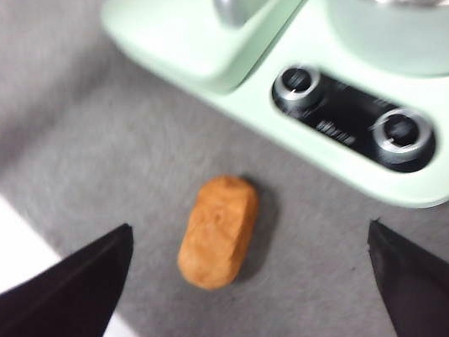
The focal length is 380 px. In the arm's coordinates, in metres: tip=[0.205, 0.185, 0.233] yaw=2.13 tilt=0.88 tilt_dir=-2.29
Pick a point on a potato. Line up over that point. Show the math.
Potato: pixel (225, 208)
Going straight down, the gripper lands at: (333, 294)
Offset right in the picture ≈ -0.074 m
Offset up in the picture ≈ 0.059 m
Picture right, in the arm's axes = (cos(yaw), sin(yaw)) = (cos(2.13), sin(2.13)) = (-0.531, 0.848)
Picture up, in the arm's axes = (-sin(yaw), cos(yaw)) = (-0.848, -0.531)
Move = offset right × picture right + offset up × picture up = -0.074 × (-0.531, 0.848) + 0.059 × (-0.848, -0.531) = (-0.011, -0.094) m
Target = tip + move = (0.205, 0.185) + (-0.011, -0.094) = (0.194, 0.091) m
Distance to move = √((-0.011)² + (-0.094)²) = 0.095 m
Already lined up (within 0.02 m)? 0.095 ≥ 0.02, so no
